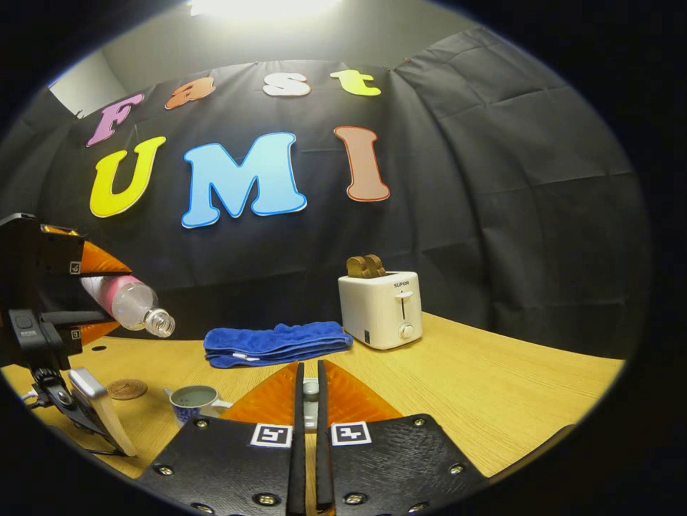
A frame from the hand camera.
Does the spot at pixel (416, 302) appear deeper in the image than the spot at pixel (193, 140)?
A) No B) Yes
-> A) No
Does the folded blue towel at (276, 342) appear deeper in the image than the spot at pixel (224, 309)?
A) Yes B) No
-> B) No
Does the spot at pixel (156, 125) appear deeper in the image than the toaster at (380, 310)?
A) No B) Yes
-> B) Yes
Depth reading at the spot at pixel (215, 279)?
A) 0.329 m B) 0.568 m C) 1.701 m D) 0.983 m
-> B) 0.568 m
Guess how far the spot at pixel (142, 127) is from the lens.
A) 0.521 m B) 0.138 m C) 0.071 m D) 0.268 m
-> A) 0.521 m
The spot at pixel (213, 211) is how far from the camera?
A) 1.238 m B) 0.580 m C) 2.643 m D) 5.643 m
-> B) 0.580 m
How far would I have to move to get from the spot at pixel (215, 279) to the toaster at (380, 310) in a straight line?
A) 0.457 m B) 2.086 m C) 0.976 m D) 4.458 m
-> A) 0.457 m
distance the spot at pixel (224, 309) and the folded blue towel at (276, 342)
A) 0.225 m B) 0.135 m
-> A) 0.225 m
